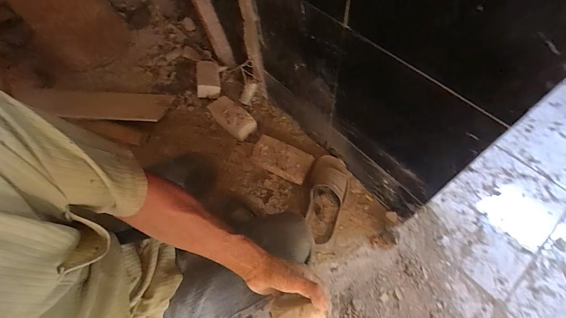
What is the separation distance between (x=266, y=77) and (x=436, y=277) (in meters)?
0.75

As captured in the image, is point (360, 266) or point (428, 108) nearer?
point (428, 108)

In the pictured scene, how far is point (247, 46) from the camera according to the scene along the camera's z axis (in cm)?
86.6

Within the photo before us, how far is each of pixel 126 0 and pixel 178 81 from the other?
2.382 ft

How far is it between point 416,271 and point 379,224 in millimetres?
140

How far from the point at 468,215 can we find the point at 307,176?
0.46 meters

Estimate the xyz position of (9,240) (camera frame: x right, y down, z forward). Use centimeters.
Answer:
(-20.2, 6.0, 20.2)

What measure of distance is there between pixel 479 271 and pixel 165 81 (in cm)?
120.4

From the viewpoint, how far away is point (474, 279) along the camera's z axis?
0.68 m

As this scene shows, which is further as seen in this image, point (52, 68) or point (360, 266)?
point (52, 68)

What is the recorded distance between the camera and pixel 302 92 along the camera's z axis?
2.557 ft

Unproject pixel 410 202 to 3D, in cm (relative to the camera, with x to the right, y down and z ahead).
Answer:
(30.1, 10.3, 64.8)

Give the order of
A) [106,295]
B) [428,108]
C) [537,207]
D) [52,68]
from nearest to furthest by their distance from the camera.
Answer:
1. [106,295]
2. [428,108]
3. [537,207]
4. [52,68]

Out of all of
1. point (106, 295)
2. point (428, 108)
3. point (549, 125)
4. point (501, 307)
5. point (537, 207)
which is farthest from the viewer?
point (549, 125)

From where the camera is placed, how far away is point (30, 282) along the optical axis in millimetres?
217

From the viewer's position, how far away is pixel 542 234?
0.73 metres

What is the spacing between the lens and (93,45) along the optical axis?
1157 mm

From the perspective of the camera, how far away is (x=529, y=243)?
72.5 centimetres

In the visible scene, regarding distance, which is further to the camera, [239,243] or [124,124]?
[124,124]

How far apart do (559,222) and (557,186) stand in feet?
0.37

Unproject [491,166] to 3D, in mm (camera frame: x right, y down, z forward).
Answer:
(632, 22, 832)

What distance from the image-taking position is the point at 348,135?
70.1 cm

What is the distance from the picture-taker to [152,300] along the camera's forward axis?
420mm
